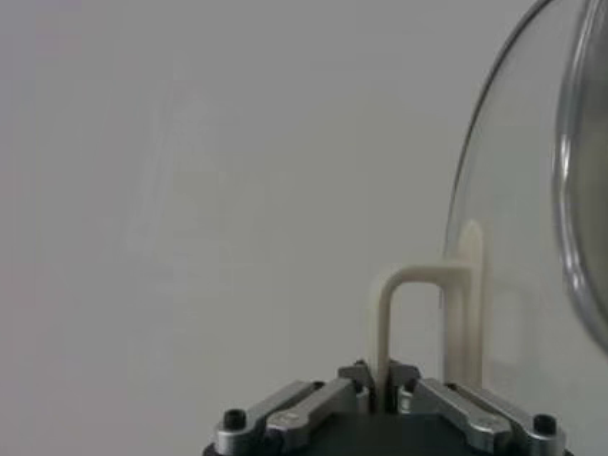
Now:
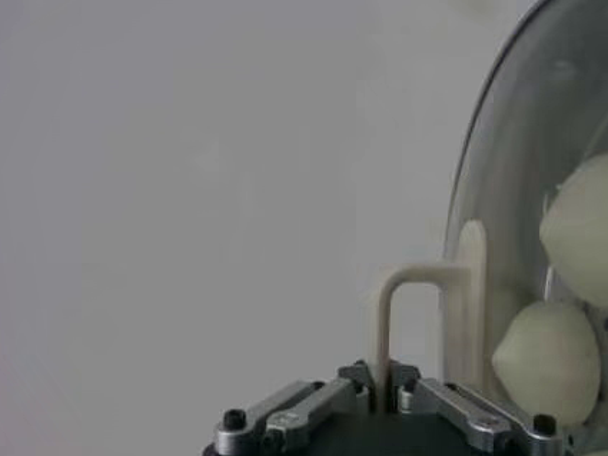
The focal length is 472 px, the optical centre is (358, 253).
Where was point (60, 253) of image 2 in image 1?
[181, 114]
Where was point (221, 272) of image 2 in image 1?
[324, 136]
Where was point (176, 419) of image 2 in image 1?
[275, 272]
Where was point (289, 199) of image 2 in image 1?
[393, 70]
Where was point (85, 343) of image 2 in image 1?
[197, 197]
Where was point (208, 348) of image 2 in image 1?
[308, 207]
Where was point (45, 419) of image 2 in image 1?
[158, 264]
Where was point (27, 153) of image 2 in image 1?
[158, 21]
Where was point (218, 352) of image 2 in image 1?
[317, 211]
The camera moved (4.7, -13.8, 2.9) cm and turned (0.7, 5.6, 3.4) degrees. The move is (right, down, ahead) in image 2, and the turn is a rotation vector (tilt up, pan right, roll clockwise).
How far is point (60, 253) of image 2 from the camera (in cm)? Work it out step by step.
Same point in image 1: (181, 114)
Lens distortion: small
Corrected for the turn = (181, 114) rotated by (-0.7, -5.6, -3.4) degrees = (119, 127)
Parallax in y = 127 - 253 = -126 px
Pixels from centre = 127 - 253 = -126 px
Depth = (focal length · move down - pixels from centre · move ahead) / parallax = (472 · (-13.8) - (-126) · 2.9) / (-126) = (-6513.6 - (-365.4)) / (-126) = -6148.2 / (-126) = 48.8 cm
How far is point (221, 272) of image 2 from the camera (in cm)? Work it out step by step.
Same point in image 1: (324, 136)
Lens distortion: small
Corrected for the turn = (324, 136) rotated by (-0.7, -5.6, -3.4) degrees = (271, 144)
Parallax in y = 144 - 272 = -128 px
Pixels from centre = 144 - 253 = -109 px
Depth = (focal length · move down - pixels from centre · move ahead) / parallax = (472 · (-13.8) - (-109) · 2.9) / (-128) = (-6513.6 - (-316.1)) / (-128) = -6197.5 / (-128) = 48.4 cm
